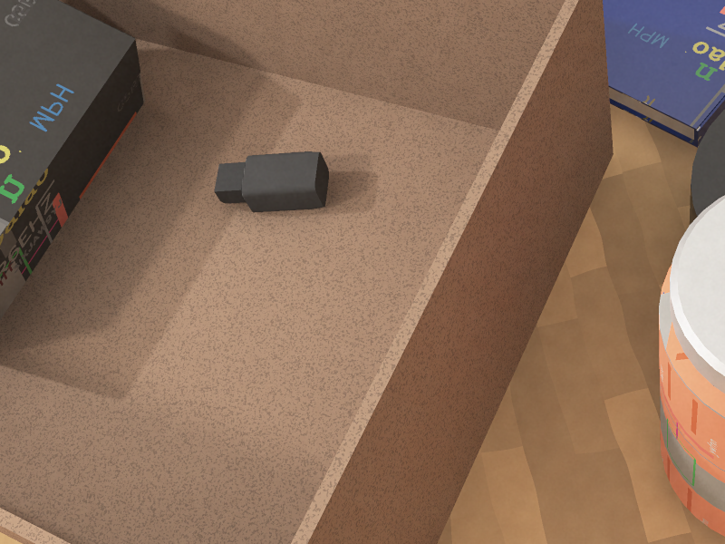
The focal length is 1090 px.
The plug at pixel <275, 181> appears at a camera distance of 50 centimetres.
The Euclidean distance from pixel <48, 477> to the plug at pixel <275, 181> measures 16 centimetres.
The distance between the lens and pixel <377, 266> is 48 centimetres.
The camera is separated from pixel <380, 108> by 53 centimetres.
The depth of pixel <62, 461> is 47 centimetres.
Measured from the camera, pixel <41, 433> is 48 centimetres away.
